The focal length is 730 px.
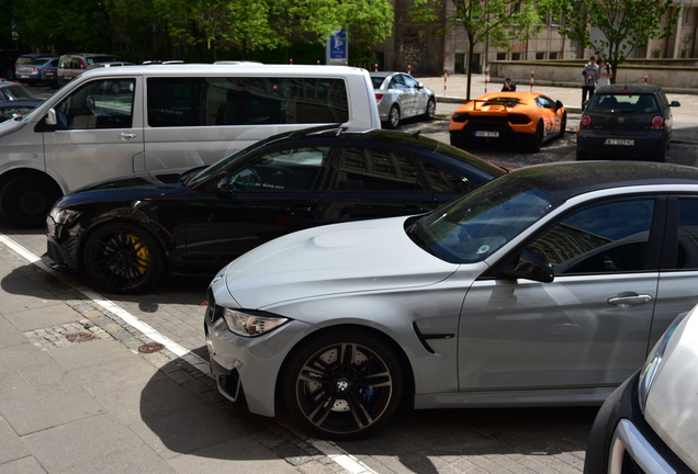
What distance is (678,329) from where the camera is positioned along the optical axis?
285cm

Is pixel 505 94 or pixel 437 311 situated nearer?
pixel 437 311

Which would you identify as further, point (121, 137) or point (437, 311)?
point (121, 137)

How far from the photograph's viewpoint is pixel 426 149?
6.90 m

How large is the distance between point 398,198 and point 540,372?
2.79 m

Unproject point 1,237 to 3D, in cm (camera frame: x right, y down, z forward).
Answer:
(-443, 1, 934)

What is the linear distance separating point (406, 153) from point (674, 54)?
57878mm

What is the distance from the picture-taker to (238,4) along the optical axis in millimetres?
24625

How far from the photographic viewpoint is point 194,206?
6812 millimetres

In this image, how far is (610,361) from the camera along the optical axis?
4258 millimetres

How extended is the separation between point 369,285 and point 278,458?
3.63ft

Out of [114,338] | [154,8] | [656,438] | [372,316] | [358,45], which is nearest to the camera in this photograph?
[656,438]

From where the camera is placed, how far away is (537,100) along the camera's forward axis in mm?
17312

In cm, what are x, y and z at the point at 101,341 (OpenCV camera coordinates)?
(-200, 85, 592)

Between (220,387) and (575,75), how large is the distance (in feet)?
114

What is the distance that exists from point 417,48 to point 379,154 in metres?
41.4

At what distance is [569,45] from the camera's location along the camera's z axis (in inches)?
2100

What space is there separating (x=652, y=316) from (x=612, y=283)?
0.29 metres

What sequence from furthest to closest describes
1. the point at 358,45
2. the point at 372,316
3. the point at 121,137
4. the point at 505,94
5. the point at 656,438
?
the point at 358,45
the point at 505,94
the point at 121,137
the point at 372,316
the point at 656,438

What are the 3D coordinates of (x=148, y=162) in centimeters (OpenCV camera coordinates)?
(-254, -94, 930)

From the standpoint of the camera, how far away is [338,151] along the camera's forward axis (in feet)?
22.5

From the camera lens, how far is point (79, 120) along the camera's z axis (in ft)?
30.7

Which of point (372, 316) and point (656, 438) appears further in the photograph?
point (372, 316)
